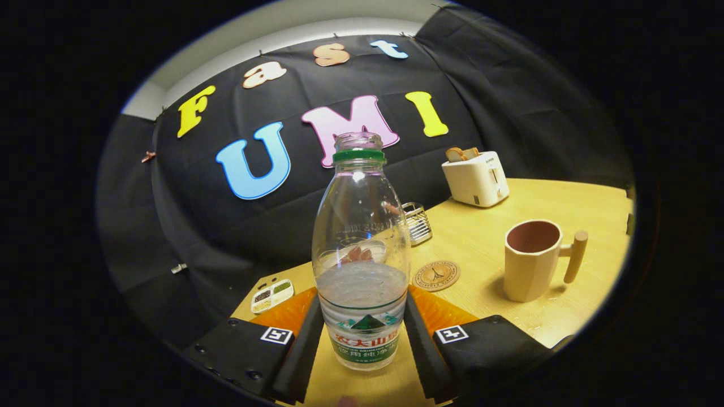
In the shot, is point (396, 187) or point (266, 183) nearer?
point (266, 183)

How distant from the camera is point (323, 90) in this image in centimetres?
62.5

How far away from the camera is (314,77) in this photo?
608 mm

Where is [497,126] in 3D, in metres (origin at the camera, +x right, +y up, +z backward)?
(0.728, 0.541, -0.742)

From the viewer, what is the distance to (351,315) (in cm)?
8.9

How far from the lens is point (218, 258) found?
0.588m

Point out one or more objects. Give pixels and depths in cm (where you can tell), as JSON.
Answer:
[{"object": "small divided dish", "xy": [272, 295], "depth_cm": 41.4}, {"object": "table", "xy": [565, 198]}, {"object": "cup", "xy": [531, 260]}, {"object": "bottle", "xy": [362, 254], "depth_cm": 9.2}, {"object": "small wire rack", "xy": [417, 223]}, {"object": "round coaster", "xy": [437, 275], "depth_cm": 29.9}]

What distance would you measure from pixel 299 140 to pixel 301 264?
0.539 meters

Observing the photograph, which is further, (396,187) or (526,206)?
(396,187)

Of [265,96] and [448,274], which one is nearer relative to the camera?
[448,274]

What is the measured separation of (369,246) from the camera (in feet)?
0.302

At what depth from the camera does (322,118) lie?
2.082 feet

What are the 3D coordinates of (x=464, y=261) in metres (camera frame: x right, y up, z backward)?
(0.187, -0.112, -0.312)

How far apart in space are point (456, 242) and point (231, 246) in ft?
2.636

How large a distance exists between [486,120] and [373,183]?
3.664 ft

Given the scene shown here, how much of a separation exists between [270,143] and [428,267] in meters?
0.701

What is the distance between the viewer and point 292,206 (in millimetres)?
643

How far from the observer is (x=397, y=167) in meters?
0.728
